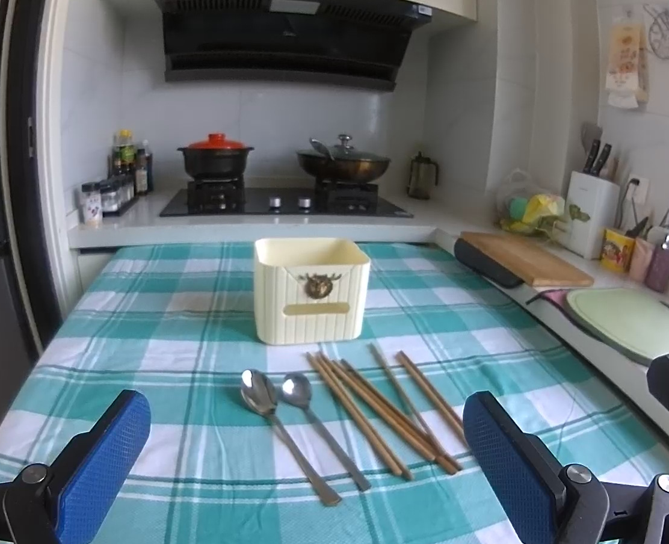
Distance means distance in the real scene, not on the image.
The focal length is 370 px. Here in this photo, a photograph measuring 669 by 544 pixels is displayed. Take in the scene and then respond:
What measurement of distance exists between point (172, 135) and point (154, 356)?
1092 mm

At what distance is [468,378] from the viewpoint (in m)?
0.483

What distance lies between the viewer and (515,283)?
0.702 meters

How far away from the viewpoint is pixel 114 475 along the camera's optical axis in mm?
76

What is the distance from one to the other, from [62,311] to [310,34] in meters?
1.177

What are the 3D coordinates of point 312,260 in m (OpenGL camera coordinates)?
(-0.036, 0.019, -0.617)

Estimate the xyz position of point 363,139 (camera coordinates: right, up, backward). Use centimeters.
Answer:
(12.3, 54.7, -146.6)

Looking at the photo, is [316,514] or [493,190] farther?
[493,190]

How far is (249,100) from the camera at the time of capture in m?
1.298

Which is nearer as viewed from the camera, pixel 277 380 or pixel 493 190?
pixel 277 380

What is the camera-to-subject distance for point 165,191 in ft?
4.161

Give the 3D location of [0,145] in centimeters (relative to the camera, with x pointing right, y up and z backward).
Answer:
(-79.1, 32.1, -58.3)

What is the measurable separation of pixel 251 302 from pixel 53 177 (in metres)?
0.592

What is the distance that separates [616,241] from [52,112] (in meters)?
1.522

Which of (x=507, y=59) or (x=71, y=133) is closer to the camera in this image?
(x=71, y=133)

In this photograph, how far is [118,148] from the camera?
1092 mm

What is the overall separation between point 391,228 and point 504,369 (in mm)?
569

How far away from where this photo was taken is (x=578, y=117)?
93.1 cm

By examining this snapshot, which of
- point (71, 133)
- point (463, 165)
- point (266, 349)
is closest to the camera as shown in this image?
point (266, 349)

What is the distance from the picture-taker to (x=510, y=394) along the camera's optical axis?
0.450 metres

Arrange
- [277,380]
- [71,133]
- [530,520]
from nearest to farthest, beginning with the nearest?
[530,520] → [277,380] → [71,133]

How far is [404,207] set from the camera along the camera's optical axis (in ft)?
4.098

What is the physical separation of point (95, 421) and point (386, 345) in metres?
0.416
